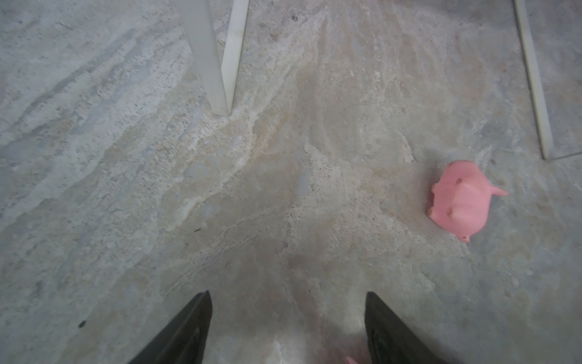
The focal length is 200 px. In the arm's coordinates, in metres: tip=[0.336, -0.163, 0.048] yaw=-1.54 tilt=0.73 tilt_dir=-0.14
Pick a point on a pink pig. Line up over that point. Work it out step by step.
Pink pig: at (463, 191)
Going straight down, the gripper lands at: (278, 285)
Offset right in the picture ≈ 0.116 m
Offset up in the picture ≈ 0.052 m
Picture right, in the arm's axes = (cos(yaw), sin(yaw)) = (cos(-1.54), sin(-1.54)) = (0.031, -1.000)
Picture up, in the arm's axes = (-sin(yaw), cos(yaw)) = (1.000, 0.031)
Move = offset right × picture right + offset up × picture up = 0.116 × (0.031, -1.000) + 0.052 × (1.000, 0.031) = (0.056, -0.114) m
Target = tip + move = (0.336, -0.163) + (0.056, -0.114) = (0.392, -0.277) m
Length of the move = √(0.056² + (-0.114)²) = 0.127 m
Lined up before moving (within 0.02 m)? 0.127 ≥ 0.02, so no
